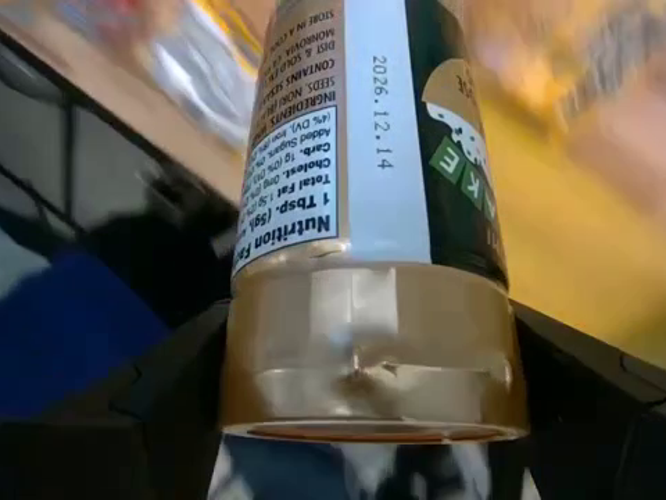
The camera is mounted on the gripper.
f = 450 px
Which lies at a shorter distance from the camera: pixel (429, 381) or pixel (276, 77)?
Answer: That's pixel (429, 381).
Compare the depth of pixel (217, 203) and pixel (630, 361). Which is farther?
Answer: Pixel (217, 203) is further away.
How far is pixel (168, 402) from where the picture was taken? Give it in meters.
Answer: It's 0.067 meters away.
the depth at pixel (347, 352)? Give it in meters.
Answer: That's 0.073 meters.
